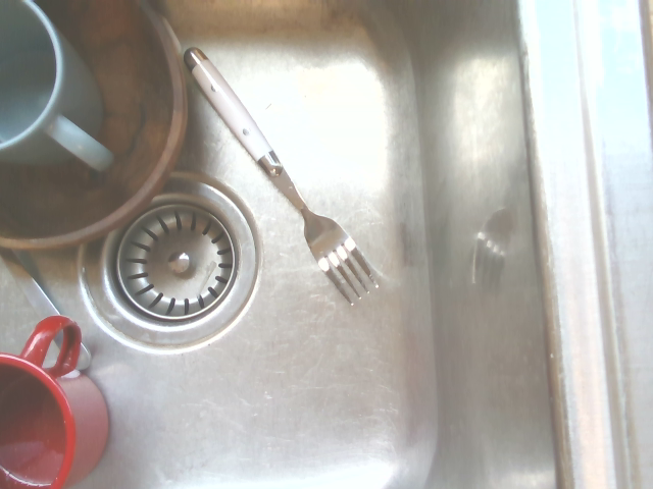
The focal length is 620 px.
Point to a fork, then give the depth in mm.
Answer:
(287, 183), 413 mm

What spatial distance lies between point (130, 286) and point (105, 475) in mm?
121

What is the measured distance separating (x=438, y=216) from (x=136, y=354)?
0.701 feet

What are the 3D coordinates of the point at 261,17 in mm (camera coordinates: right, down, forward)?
(-44, -149, 419)

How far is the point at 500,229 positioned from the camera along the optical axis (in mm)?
270

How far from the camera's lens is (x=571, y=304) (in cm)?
21.1

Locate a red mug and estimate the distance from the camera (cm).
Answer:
(41, 422), 37.8 cm

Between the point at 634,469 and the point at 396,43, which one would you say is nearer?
the point at 634,469

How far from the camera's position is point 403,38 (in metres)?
0.408

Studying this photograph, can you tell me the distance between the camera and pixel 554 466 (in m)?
0.220

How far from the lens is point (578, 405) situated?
20.8cm

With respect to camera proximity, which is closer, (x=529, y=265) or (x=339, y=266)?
(x=529, y=265)

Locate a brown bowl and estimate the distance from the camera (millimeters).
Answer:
(93, 204), 394 millimeters

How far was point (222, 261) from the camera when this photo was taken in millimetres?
415

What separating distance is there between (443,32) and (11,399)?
1.094 ft

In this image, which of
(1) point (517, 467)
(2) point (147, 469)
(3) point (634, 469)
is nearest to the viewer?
(3) point (634, 469)

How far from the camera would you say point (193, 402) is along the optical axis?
404 mm

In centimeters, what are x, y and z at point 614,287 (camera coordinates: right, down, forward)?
(9.6, 1.6, 20.9)

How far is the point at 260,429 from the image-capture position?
404 mm

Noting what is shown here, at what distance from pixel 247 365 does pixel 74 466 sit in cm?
11.5
